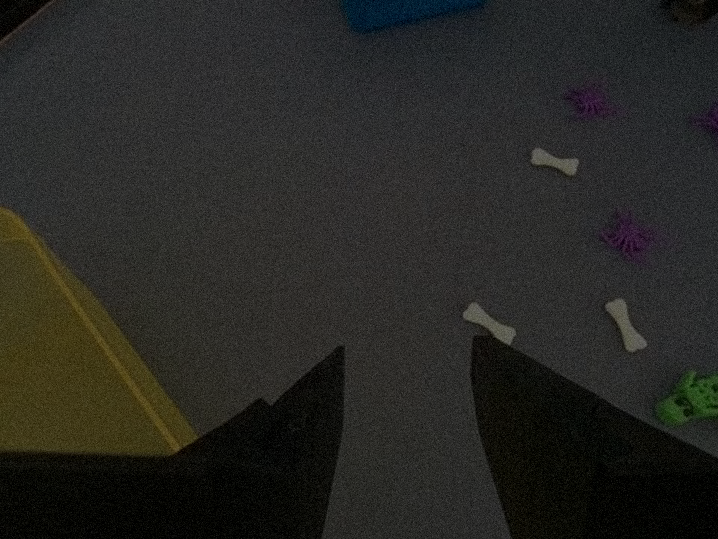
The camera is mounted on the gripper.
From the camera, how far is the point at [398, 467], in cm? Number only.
20.4
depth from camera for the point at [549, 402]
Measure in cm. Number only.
7.2
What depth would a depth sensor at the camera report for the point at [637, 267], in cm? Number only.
24.2
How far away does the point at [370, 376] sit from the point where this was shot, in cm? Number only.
21.8
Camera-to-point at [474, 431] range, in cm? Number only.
21.1
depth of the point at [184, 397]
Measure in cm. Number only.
21.2
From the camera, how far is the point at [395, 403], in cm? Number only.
21.4
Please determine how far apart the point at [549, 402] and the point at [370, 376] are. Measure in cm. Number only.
15.1
